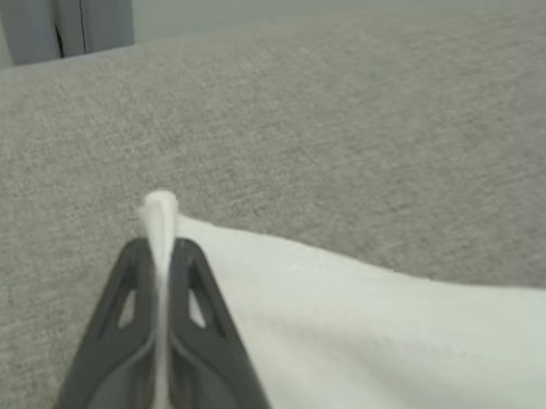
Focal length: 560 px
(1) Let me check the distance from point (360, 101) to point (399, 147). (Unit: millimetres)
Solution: Roughly 21 mm.
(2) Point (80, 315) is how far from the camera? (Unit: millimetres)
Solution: Roughly 111 mm.
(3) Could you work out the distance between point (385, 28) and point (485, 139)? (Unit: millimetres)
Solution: Roughly 59 mm.
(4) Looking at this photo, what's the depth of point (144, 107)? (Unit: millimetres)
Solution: Roughly 160 mm.
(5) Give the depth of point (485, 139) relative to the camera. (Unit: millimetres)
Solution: Roughly 170 mm.
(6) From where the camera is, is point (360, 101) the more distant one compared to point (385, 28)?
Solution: No.
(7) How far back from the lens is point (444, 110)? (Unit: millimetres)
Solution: Roughly 177 mm.
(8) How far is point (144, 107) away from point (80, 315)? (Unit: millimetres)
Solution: Roughly 72 mm.
